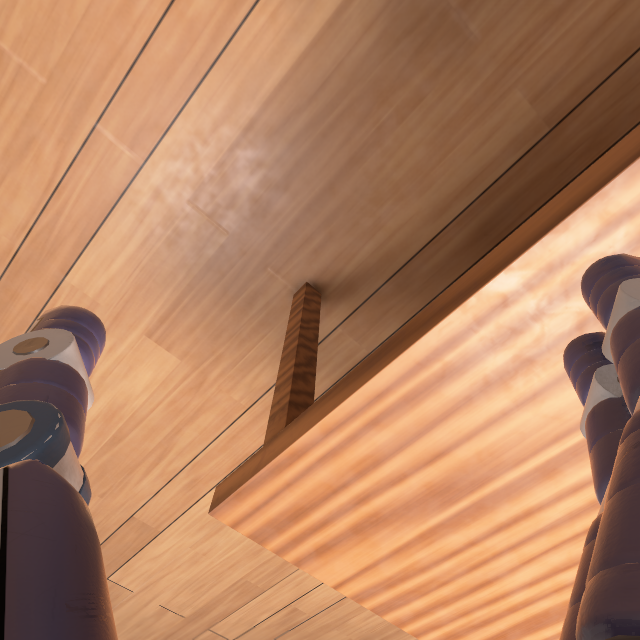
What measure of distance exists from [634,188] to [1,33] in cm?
132.8

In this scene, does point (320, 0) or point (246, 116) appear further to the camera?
point (246, 116)

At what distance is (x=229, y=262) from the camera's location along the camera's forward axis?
1.30m

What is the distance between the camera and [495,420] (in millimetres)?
551

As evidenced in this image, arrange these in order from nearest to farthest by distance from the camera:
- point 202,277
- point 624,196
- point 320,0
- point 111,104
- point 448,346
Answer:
point 624,196 < point 448,346 < point 320,0 < point 111,104 < point 202,277

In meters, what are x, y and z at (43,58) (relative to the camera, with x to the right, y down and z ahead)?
(-0.656, -0.621, 1.073)

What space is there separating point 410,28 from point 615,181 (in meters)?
0.81

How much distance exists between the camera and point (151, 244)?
4.203 feet

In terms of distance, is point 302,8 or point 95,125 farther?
point 95,125

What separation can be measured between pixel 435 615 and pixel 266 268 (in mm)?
914

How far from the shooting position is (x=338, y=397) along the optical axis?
1.845ft

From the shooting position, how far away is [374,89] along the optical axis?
1.08 meters

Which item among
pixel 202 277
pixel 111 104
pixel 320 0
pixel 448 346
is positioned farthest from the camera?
pixel 202 277

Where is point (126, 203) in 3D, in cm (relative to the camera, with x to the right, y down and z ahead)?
(-52.6, -31.7, 122.9)

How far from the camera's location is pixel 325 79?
1074 mm

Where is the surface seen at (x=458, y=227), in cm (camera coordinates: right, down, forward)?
(37.7, -25.2, 123.0)

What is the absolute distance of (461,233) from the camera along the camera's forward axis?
4.060ft

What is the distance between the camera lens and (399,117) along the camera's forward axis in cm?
110.7

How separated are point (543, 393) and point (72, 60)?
1228mm

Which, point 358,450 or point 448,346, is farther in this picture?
point 358,450

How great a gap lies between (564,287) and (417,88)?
0.80 meters

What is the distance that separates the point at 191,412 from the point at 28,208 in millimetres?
789

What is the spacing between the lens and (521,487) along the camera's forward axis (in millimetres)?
602
